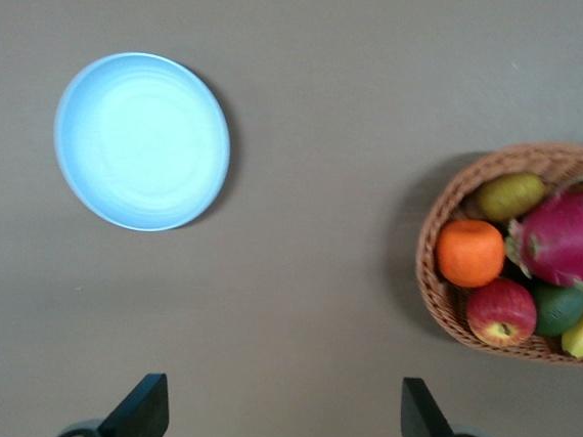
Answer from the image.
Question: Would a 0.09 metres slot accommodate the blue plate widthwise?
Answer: No

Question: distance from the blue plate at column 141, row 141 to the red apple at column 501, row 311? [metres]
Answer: 0.450

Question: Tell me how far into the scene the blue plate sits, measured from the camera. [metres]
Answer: 0.469

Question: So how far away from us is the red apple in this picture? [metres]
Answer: 0.416

